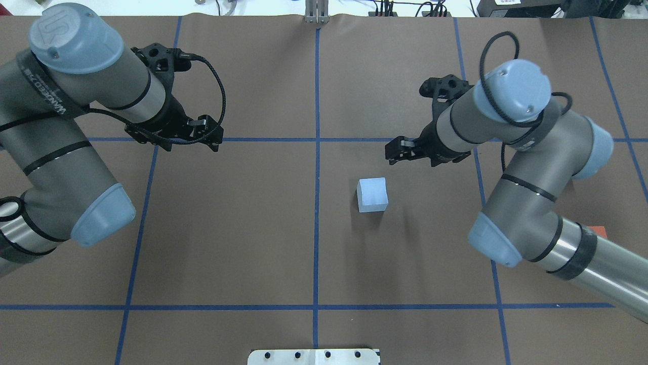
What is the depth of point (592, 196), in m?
0.853
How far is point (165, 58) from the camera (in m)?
0.530
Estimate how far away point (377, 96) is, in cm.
94.7
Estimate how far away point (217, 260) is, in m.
0.791
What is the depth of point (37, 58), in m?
0.374
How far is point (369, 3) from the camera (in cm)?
120.5
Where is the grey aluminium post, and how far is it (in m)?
(316, 11), 0.991 m
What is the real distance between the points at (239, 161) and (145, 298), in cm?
36.6
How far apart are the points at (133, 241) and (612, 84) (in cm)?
129.8
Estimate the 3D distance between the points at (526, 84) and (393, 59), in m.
0.611
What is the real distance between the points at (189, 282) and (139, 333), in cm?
13.5
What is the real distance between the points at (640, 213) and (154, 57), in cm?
108.2
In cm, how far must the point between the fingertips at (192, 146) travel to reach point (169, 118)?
15.4
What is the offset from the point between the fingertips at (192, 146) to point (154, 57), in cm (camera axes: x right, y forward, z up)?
-0.4, -14.0, 11.9
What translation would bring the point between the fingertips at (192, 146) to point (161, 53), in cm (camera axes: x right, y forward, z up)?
0.5, -14.0, 12.4
